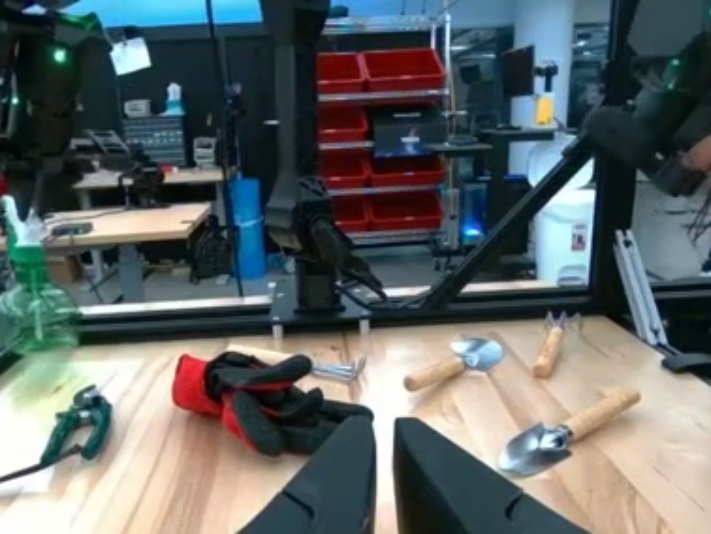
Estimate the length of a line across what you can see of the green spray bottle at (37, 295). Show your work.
Actual size: about 14.8 cm
Opposite edges: (37, 213), (37, 350)
Size in pixels = 350 - 213 = 137 px
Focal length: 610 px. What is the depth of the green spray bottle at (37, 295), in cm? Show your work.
Distance from the camera = focal length * actual size / size in pixels = 610 * 14.8 / 137 = 65.9 cm
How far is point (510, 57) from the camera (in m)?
3.756
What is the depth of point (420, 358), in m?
0.662
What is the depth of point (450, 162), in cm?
434.2
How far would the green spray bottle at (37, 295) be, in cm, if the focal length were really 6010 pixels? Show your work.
Distance from the camera = focal length * actual size / size in pixels = 6010 * 14.8 / 137 = 649.3 cm
